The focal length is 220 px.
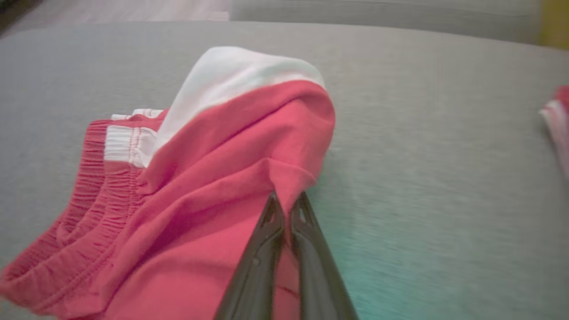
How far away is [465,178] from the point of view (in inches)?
5.69

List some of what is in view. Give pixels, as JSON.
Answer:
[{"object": "red garment", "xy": [200, 195]}]

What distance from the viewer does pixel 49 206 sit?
16.1 cm

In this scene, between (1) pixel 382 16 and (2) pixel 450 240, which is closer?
(2) pixel 450 240

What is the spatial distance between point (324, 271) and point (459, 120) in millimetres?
179

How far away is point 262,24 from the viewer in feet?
0.888

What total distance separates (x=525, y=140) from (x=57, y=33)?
1.952 feet

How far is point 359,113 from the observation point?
0.176m

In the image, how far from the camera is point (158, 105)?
19.8 cm

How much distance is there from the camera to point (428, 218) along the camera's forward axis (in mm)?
134

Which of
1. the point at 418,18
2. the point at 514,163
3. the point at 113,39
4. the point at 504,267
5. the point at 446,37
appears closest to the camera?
the point at 504,267

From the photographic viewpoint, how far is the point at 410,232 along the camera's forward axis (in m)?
0.131

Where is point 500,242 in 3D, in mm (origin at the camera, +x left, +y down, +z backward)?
(-129, 39, -125)

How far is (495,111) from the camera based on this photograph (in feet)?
0.561

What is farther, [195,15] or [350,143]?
[195,15]

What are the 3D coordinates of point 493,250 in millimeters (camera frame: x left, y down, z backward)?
(-123, 43, -124)

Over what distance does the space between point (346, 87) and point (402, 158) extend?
3.19 inches

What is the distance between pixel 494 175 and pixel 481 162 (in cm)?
1.1
